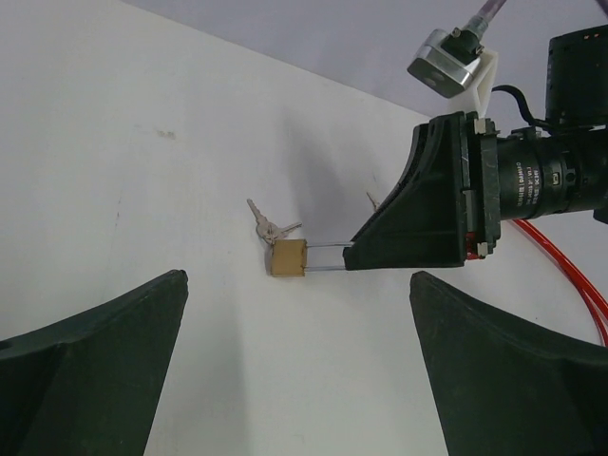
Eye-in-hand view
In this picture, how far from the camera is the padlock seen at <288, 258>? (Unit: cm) 30cm
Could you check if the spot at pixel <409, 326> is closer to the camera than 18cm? no
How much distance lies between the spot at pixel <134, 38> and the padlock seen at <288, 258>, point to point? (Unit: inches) 12in
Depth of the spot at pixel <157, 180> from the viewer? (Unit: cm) 30cm
